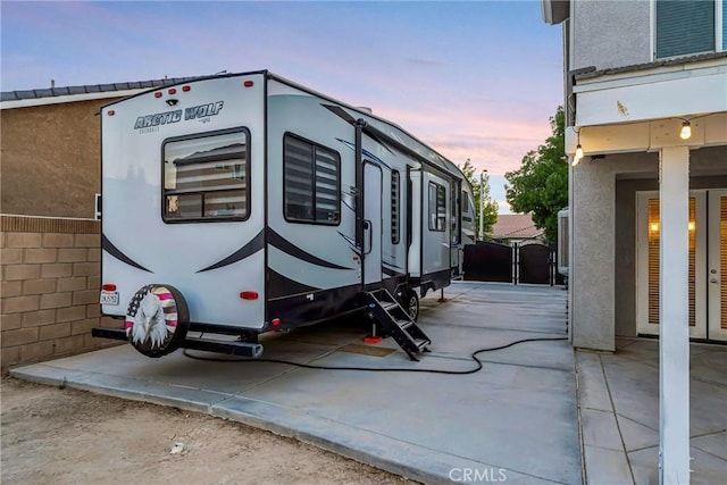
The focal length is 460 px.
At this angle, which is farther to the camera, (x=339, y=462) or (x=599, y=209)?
(x=599, y=209)

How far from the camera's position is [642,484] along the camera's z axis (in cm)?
273

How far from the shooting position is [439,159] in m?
9.41

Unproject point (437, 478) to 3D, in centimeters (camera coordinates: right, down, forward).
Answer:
(47, 149, 288)

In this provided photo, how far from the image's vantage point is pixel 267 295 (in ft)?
13.6

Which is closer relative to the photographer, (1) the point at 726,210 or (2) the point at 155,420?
(2) the point at 155,420

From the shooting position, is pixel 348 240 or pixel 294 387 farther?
pixel 348 240

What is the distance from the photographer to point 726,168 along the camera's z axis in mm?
5367

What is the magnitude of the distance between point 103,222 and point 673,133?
5.32m

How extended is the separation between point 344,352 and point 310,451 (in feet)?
8.81

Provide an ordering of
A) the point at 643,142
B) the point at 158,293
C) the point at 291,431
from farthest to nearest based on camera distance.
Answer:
the point at 158,293 > the point at 291,431 > the point at 643,142

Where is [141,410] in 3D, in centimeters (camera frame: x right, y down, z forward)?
(-202, 153, 416)

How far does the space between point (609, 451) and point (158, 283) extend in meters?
4.17

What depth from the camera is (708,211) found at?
634 centimetres

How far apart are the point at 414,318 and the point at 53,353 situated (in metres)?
5.42

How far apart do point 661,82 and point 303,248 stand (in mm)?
3264

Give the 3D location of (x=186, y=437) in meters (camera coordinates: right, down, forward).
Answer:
(-1.39, 1.54, 3.60)

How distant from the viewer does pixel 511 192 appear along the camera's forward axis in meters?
26.8

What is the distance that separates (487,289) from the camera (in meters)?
13.6

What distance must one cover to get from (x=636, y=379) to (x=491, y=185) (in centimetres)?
3775

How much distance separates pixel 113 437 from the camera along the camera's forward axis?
359 cm

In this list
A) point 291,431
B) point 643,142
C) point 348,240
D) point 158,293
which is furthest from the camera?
point 348,240

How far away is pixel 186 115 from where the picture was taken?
4.53 m
